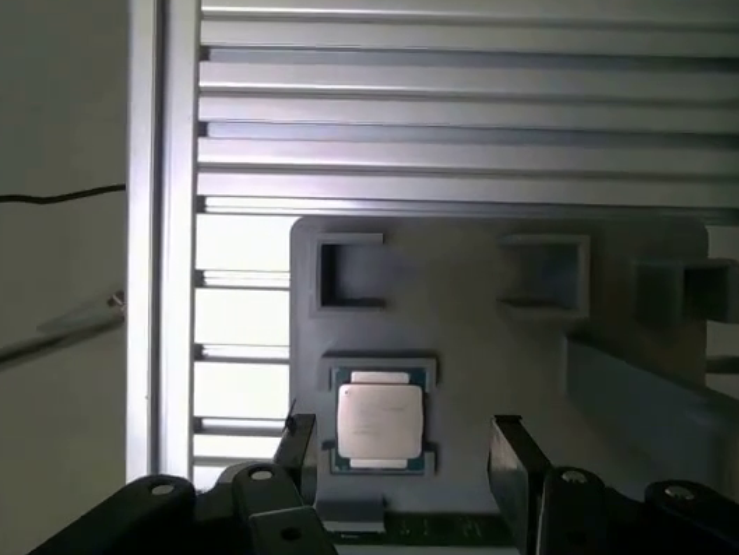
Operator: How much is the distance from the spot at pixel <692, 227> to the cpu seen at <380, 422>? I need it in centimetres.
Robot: 19.1 cm
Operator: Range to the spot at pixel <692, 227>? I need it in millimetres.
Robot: 288 mm
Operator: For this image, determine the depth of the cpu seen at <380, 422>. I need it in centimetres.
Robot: 27.6 cm
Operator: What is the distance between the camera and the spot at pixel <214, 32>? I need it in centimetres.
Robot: 28.6 cm
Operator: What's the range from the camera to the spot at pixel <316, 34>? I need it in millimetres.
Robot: 286 mm
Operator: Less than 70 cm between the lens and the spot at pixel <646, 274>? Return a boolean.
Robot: true
